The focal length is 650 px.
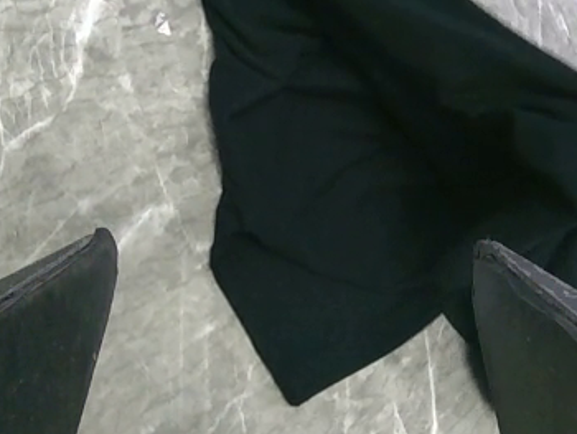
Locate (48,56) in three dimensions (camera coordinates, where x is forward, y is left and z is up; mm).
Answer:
(331, 123, 82)

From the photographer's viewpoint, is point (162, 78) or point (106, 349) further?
point (162, 78)

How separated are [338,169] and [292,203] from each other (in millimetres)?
50

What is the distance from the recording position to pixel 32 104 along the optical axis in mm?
321

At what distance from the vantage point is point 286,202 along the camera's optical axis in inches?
15.44

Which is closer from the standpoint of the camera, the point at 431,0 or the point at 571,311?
the point at 571,311

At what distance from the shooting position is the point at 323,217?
0.41 m

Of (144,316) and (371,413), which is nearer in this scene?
(144,316)

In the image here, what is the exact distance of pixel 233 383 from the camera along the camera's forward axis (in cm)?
35.5

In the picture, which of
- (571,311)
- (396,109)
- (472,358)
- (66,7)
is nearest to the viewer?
(571,311)

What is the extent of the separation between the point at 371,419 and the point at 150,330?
159 millimetres

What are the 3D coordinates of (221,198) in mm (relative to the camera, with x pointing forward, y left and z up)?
(375, 38, 11)

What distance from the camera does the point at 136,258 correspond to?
0.34 meters

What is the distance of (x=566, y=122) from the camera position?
1.196 feet

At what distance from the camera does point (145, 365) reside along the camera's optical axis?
32.8 cm

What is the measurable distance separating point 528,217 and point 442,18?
13.5 cm

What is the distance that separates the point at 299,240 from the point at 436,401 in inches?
6.26

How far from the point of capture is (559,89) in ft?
1.20

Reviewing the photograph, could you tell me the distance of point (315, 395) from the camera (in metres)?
0.39

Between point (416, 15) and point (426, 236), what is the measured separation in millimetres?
154

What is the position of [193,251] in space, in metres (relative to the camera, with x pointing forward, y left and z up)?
(0.359, 0.052, -0.019)

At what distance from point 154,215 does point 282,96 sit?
0.380 feet

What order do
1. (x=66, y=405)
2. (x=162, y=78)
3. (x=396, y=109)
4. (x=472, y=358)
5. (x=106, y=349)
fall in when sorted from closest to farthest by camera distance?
(x=66, y=405)
(x=106, y=349)
(x=162, y=78)
(x=396, y=109)
(x=472, y=358)
